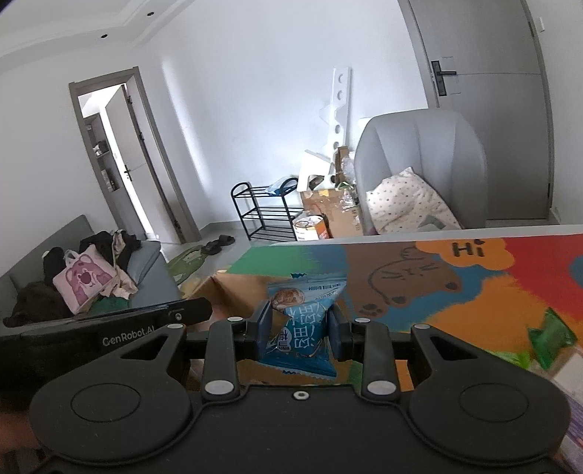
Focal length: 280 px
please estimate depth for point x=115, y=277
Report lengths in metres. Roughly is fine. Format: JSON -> {"result_m": 1.4}
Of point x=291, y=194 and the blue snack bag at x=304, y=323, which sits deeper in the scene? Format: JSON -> {"result": "point x=291, y=194"}
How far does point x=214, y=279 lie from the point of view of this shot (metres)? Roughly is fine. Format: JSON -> {"result_m": 0.3}
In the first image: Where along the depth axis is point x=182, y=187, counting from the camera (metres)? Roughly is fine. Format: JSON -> {"result_m": 2.8}
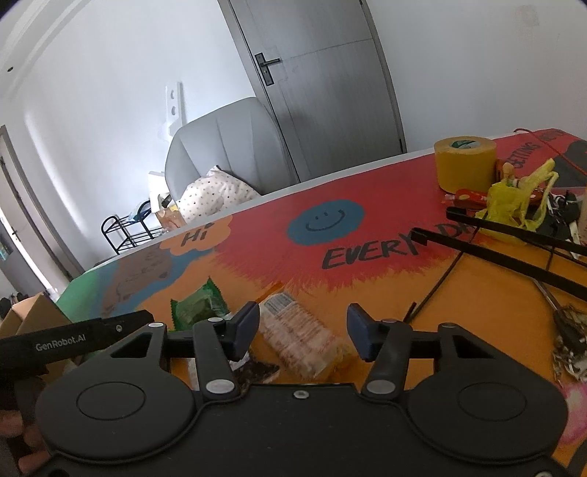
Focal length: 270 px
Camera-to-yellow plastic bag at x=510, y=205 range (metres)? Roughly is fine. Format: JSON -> {"result_m": 0.2}
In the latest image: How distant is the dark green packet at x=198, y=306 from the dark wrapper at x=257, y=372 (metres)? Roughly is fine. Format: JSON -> {"result_m": 0.1}
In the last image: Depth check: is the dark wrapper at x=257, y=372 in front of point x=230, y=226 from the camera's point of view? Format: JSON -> {"result": true}
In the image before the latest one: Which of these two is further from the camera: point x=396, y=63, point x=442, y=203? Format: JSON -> {"result": "point x=396, y=63"}
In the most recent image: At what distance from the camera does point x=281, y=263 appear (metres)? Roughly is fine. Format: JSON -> {"result_m": 0.3}
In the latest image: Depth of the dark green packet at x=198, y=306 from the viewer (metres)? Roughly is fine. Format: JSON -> {"result_m": 0.2}
